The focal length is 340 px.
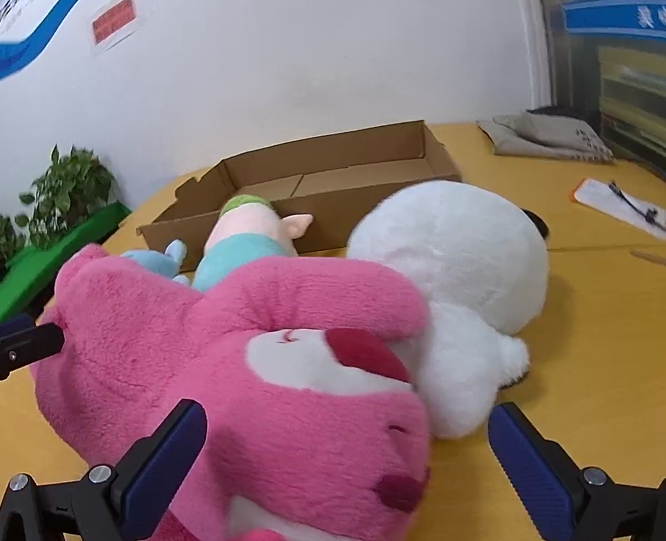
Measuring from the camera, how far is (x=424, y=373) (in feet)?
0.613

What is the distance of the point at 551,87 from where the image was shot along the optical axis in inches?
32.41

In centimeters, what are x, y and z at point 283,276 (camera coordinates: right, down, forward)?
(-2.9, 0.4, 19.8)

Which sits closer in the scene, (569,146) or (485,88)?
(569,146)

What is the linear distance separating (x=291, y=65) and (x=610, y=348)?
109.0 cm

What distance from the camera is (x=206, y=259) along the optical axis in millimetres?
291

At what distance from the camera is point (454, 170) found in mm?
379

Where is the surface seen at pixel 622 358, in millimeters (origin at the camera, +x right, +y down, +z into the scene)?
(241, 67, 197)

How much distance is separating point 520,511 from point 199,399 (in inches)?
7.39

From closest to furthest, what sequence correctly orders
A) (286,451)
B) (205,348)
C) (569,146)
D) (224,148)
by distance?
(286,451) < (205,348) < (569,146) < (224,148)

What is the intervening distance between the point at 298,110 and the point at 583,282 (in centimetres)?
98.8

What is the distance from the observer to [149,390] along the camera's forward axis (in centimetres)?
14.5

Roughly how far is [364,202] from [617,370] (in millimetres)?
312

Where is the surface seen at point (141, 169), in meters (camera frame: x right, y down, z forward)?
(-0.781, -0.430, 1.183)

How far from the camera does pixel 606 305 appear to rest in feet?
0.815

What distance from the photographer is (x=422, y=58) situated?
0.876 meters

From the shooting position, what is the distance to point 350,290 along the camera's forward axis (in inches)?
7.41

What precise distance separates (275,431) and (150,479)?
0.178 feet

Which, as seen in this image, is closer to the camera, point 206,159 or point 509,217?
point 509,217

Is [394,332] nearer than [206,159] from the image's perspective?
Yes

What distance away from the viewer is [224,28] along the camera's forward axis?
86.4cm

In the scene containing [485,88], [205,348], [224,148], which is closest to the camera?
[205,348]

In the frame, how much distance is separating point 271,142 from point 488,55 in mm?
780
